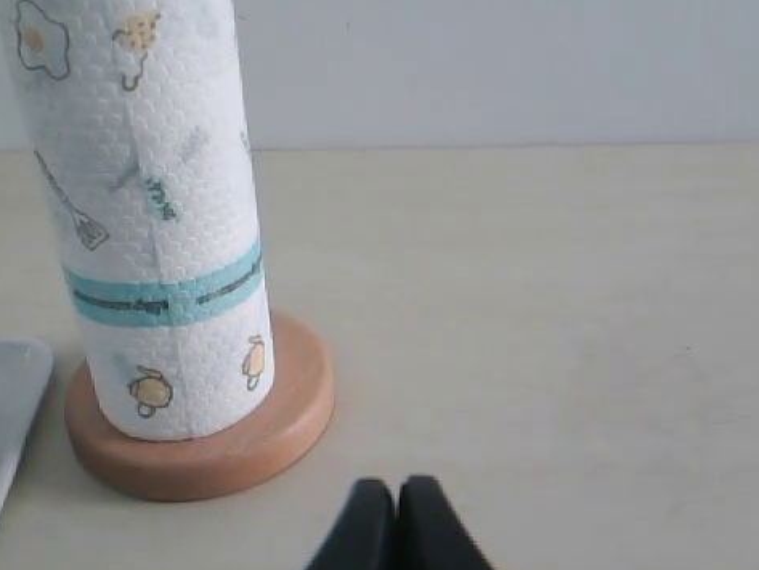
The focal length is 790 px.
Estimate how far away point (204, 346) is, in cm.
32.8
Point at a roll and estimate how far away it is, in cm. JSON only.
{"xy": [124, 60], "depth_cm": 26.0}
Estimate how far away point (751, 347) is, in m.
0.44
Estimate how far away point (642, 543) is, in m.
0.33
